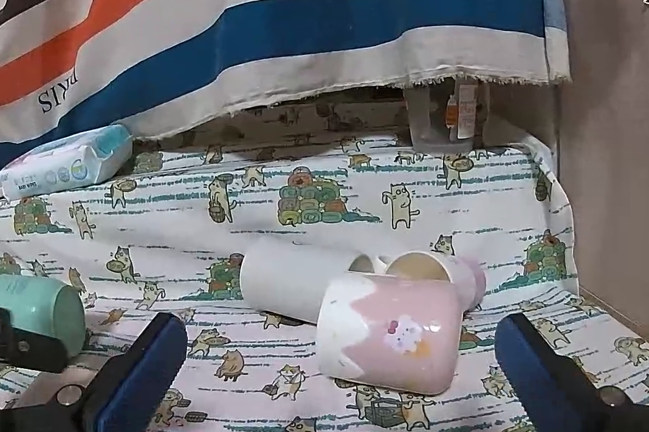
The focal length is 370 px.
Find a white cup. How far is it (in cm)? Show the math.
Location: (285, 276)
Edges: (299, 320), (312, 246)
Size in the image = sqrt((312 - 299)^2 + (320 - 246)^2) = 75 px
Real size ≈ 7.3 cm
Depth = focal length * real size / size in the image = 370 * 7.3 / 75 = 36.0 cm
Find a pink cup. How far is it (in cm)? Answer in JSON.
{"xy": [387, 330], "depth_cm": 22.7}
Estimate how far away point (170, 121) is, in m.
0.444
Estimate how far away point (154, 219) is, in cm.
40.1
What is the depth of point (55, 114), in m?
0.465
